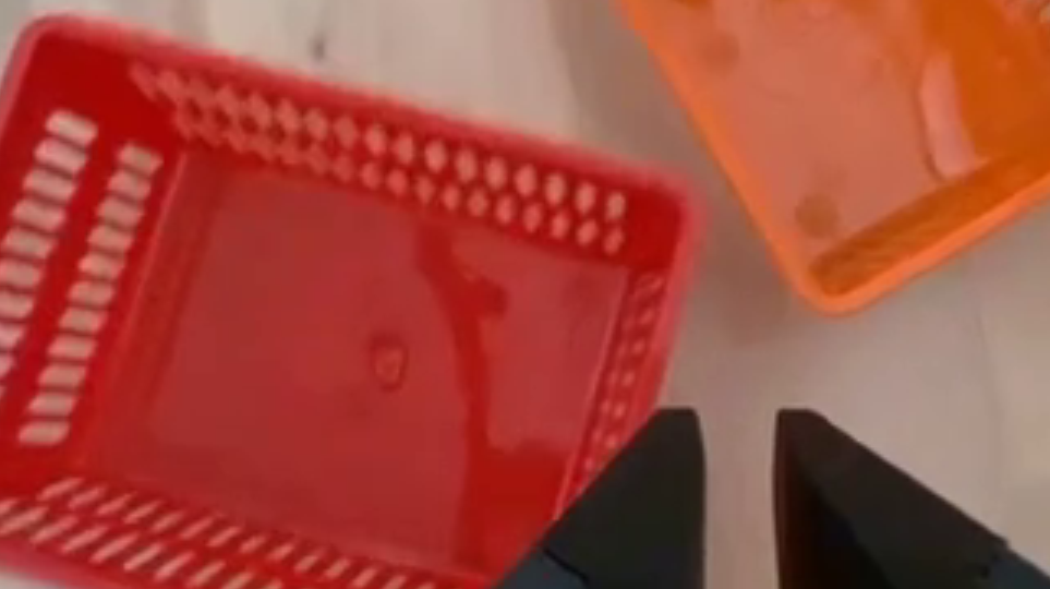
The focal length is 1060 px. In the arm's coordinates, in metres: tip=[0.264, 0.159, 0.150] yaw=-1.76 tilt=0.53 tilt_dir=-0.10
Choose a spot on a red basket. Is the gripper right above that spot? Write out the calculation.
Red basket: pixel (289, 351)
Spot straight below the gripper: (719, 444)
Error right in the image ≈ -0.109 m
Error up in the image ≈ 0.023 m
Image right, in the arm's axes = (cos(yaw), sin(yaw)) = (cos(-1.76), sin(-1.76)) = (-0.188, -0.982)
Image up, in the arm's axes = (-sin(yaw), cos(yaw)) = (0.982, -0.188)
Move = error right * image right + error up * image up = -0.109 * (-0.188, -0.982) + 0.023 * (0.982, -0.188) = (0.043, 0.103) m
Target = tip + move = (0.264, 0.159) + (0.043, 0.103) = (0.307, 0.262) m
Length of the move = sqrt(0.043^2 + 0.103^2) = 0.112 m
Lined up (within 0.02 m)? 0.112 >= 0.02, so no
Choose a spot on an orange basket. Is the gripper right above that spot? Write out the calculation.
Orange basket: pixel (920, 4)
Spot straight below the gripper: (719, 444)
Error right in the image ≈ 0.055 m
Error up in the image ≈ 0.116 m
Image right, in the arm's axes = (cos(yaw), sin(yaw)) = (cos(-1.76), sin(-1.76)) = (-0.188, -0.982)
Image up, in the arm's axes = (-sin(yaw), cos(yaw)) = (0.982, -0.188)
Move = error right * image right + error up * image up = 0.055 * (-0.188, -0.982) + 0.116 * (0.982, -0.188) = (0.104, -0.076) m
Target = tip + move = (0.264, 0.159) + (0.104, -0.076) = (0.368, 0.083) m
Length of the move = sqrt(0.104^2 + (-0.076)^2) = 0.129 m
Lined up (within 0.02 m)? 0.129 >= 0.02, so no
